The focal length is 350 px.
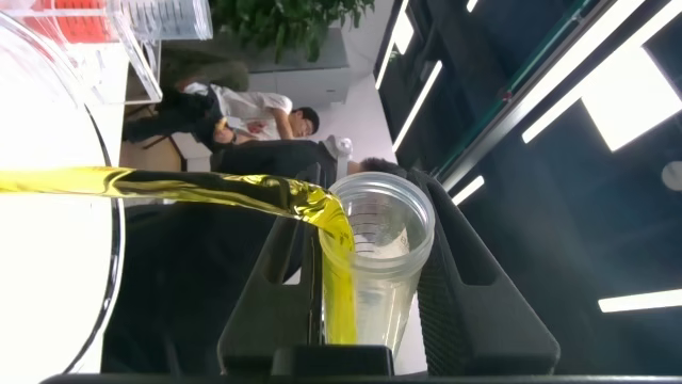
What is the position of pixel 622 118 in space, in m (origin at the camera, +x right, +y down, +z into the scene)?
(2.298, -0.620, 2.764)

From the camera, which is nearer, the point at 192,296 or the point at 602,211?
the point at 192,296

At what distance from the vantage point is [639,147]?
116.66 inches

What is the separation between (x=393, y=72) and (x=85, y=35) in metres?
5.908

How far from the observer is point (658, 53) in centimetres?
266.1

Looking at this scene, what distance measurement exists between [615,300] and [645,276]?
367 millimetres

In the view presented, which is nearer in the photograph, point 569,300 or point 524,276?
point 569,300

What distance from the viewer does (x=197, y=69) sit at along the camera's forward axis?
2090 millimetres

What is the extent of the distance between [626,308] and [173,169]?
4.319 meters

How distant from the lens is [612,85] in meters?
2.798

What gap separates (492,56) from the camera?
164.83 inches

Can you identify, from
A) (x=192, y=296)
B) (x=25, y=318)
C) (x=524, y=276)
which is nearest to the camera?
(x=25, y=318)

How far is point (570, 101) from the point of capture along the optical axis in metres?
3.174

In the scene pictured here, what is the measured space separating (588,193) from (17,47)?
13.758 ft

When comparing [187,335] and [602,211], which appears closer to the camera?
[187,335]

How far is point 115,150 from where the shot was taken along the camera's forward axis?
1.161 feet

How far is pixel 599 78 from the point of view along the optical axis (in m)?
2.876

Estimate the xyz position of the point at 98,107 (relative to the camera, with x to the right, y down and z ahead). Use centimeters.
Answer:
(-22.1, -8.1, 31.5)

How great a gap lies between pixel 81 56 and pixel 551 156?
430.0cm

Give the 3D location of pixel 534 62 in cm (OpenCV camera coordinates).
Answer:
(177.4, -120.5, 310.3)

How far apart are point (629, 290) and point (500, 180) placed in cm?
175.1

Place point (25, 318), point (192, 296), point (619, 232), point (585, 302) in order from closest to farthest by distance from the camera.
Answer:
point (25, 318) → point (192, 296) → point (619, 232) → point (585, 302)

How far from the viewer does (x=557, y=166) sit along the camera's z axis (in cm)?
369.2
